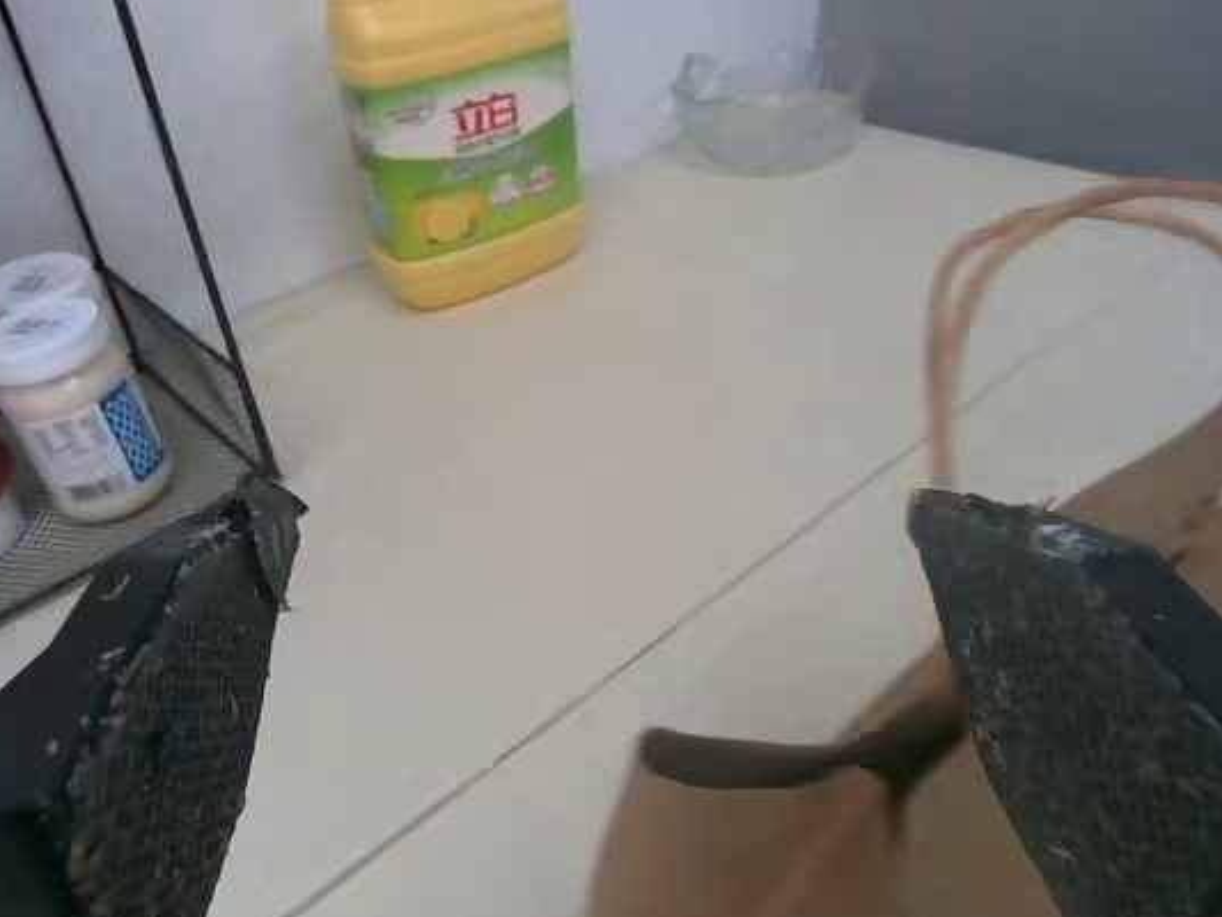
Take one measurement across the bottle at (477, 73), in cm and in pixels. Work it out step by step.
Physical size: about 14.3 cm
Edges: (348, 103), (567, 53)
Apparent size = sqrt((567 - 348)^2 + (103 - 53)^2) = 225 px
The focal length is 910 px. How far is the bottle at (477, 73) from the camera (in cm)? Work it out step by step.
Depth = focal length * physical size / apparent size = 910 * 14.3 / 225 = 57.8 cm
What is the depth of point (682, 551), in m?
0.404
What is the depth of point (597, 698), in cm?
34.3
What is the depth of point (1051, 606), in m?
0.077
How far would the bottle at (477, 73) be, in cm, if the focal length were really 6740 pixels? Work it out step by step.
Depth = focal length * physical size / apparent size = 6740 * 14.3 / 225 = 428.4 cm
